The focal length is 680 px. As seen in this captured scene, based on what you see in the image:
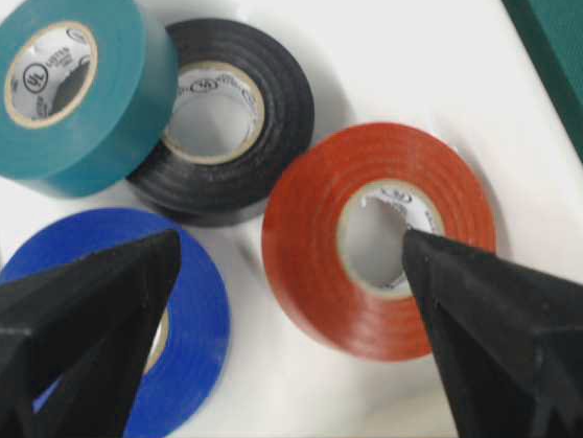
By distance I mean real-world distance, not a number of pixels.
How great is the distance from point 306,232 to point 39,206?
3.84 inches

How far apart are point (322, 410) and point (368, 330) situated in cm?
3.8

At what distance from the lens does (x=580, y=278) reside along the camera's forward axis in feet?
0.691

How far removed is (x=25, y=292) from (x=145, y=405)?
0.104 metres

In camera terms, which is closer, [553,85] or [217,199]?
[217,199]

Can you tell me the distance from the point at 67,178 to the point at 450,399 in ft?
0.431

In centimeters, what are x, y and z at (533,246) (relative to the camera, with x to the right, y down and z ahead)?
(7.9, 0.9, 22.1)

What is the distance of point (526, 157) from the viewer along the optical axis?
0.219m

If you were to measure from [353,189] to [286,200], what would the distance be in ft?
0.067

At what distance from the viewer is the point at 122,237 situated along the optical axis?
0.212 metres

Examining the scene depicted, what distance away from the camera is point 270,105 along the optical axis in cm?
22.5

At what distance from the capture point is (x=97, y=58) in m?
0.206

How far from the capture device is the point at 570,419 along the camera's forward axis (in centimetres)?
7.8

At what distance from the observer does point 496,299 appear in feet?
0.329

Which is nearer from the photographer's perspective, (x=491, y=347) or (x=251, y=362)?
(x=491, y=347)

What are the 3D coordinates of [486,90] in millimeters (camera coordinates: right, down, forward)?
(65, -43, 227)

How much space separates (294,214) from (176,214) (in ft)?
0.135

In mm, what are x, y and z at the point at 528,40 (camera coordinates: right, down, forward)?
(97, -73, 278)

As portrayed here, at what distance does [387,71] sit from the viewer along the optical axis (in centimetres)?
25.0

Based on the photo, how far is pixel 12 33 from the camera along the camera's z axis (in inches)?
8.86

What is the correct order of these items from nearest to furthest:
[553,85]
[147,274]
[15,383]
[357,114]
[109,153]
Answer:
[15,383] → [147,274] → [109,153] → [357,114] → [553,85]

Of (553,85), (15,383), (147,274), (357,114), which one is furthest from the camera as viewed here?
(553,85)

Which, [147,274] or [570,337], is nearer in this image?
[570,337]
